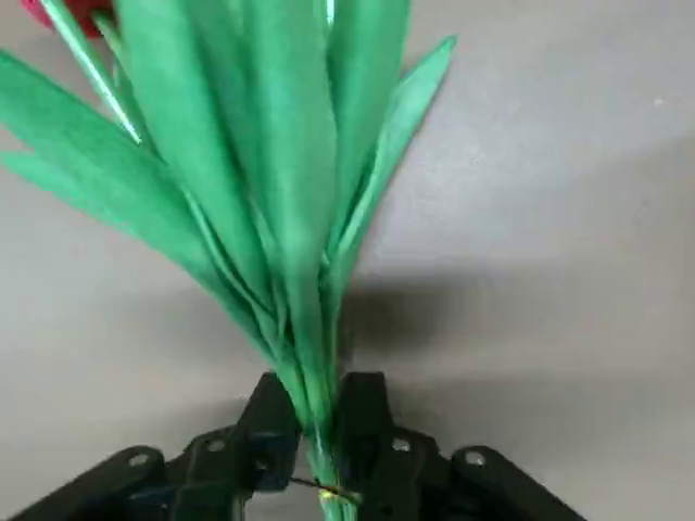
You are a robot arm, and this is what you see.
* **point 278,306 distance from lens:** 12.1 centimeters.
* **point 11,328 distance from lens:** 18.4 centimeters.
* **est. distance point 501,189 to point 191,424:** 16.0 centimeters.
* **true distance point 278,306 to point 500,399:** 10.0 centimeters.
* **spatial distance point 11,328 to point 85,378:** 4.0 centimeters.
